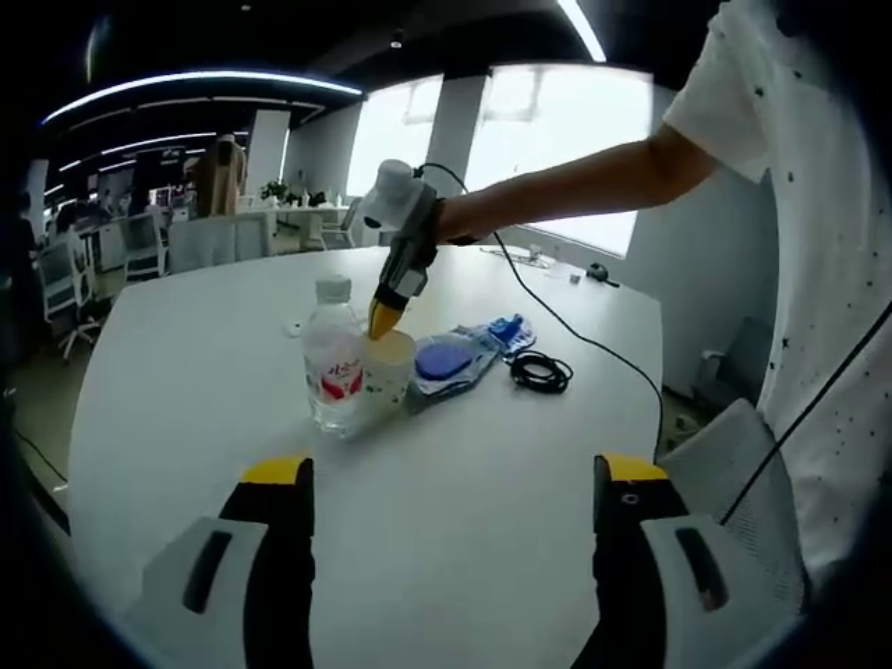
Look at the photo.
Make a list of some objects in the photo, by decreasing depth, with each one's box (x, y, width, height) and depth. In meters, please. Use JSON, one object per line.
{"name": "gray mesh chair", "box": [300, 206, 48, 46], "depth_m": 3.339}
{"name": "gray mesh chair", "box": [321, 198, 41, 53], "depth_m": 2.848}
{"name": "green potted plant", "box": [261, 180, 29, 22], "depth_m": 2.756}
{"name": "gray mesh chair", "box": [219, 210, 57, 51], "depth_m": 0.902}
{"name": "coiled black cable", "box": [510, 350, 64, 44], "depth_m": 0.514}
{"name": "blue plastic package", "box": [408, 315, 129, 96], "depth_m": 0.456}
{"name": "white paper cup", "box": [362, 330, 55, 87], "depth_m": 0.306}
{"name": "clear plastic bottle", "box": [301, 275, 63, 160], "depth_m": 0.243}

